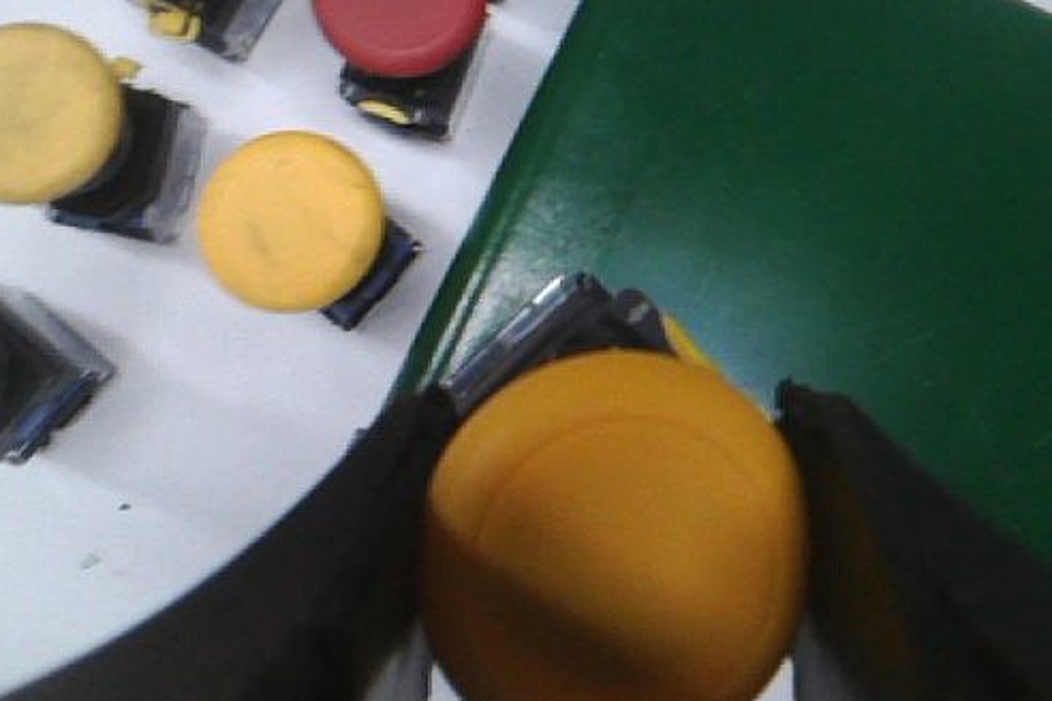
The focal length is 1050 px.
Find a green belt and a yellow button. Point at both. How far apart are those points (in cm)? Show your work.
Green belt: at (931, 227), depth: about 23.9 cm
Yellow button: at (612, 575), depth: about 9.9 cm
Offset in the image plane: about 8.0 cm
Depth offset = 23.9 - 9.9 = 14.0 cm
Distance = sqrt(offset in the image plane^2 + depth offset^2) = sqrt(8.0^2 + 14.0^2) = 16.1 cm
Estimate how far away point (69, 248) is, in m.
0.29
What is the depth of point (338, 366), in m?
0.29
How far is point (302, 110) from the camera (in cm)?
29.8
